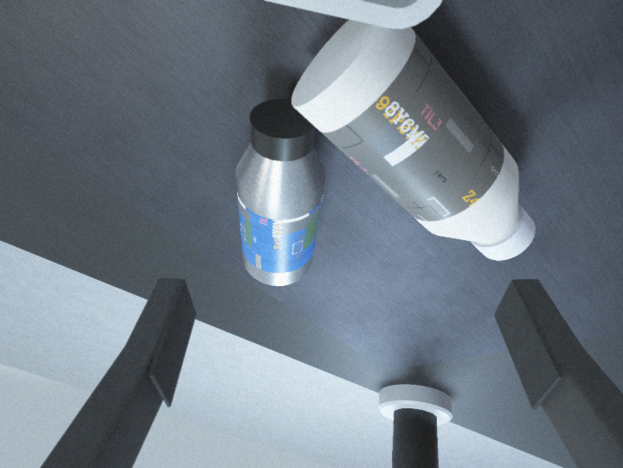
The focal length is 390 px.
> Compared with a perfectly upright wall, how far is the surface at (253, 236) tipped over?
approx. 63 degrees
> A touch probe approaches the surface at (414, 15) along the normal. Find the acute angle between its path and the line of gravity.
approx. 0 degrees
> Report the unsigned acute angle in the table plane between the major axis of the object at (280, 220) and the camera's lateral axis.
approx. 85 degrees
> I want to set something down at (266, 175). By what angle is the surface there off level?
approx. 28 degrees
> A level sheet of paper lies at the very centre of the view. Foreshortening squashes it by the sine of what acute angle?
approx. 39 degrees
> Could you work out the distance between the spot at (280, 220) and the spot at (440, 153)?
approx. 8.5 centimeters
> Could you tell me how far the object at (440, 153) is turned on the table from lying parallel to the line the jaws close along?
approx. 44 degrees
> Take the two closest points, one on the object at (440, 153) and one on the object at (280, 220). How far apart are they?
approx. 0.5 centimeters
